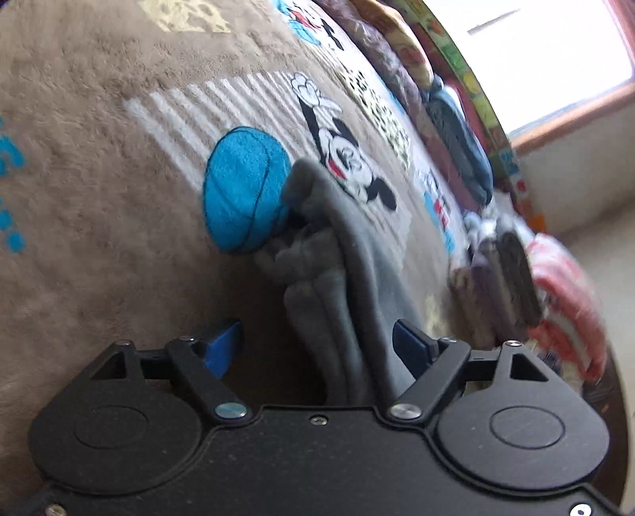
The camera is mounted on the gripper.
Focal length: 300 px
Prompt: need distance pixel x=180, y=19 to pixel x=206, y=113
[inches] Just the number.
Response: 5.6

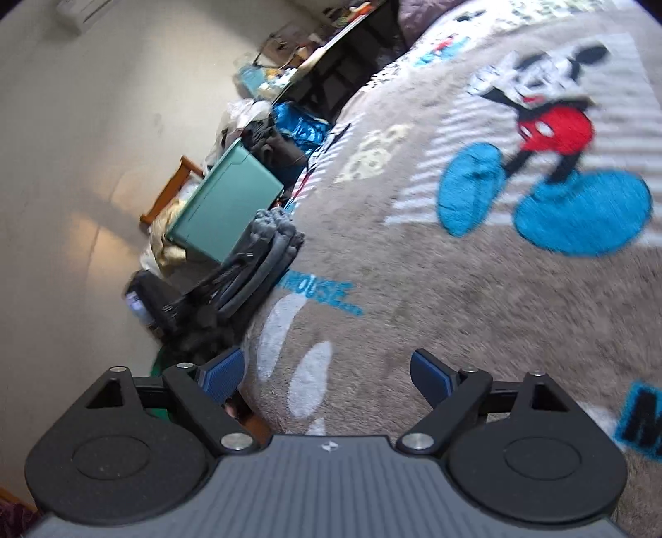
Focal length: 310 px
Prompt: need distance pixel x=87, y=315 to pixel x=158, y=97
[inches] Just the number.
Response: 48.2

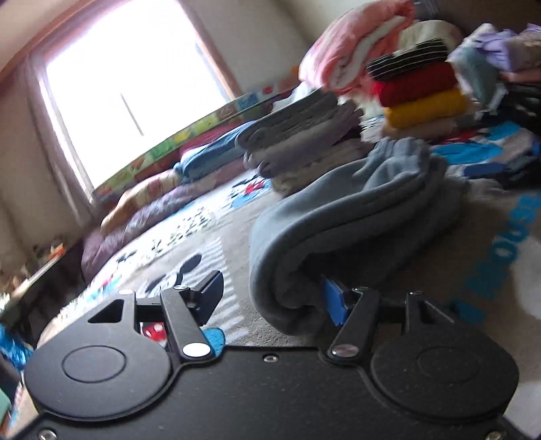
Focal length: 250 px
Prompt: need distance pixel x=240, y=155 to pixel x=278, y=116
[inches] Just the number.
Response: 29.9

